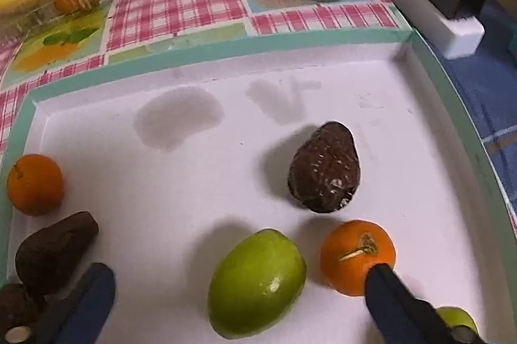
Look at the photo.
Q: In the camera image, which way should you not move to go from the green fruit @ (254, 281) toward the orange @ (354, 252), right or left?
A: Left.
Q: Rotating the image by a full turn, which half holds the white tray @ (346, 75), right or left?
A: Right.
Q: Of the orange @ (354, 252) and the green fruit @ (254, 281), how many sit further left in the photo than the green fruit @ (254, 281): none or one?
A: None.
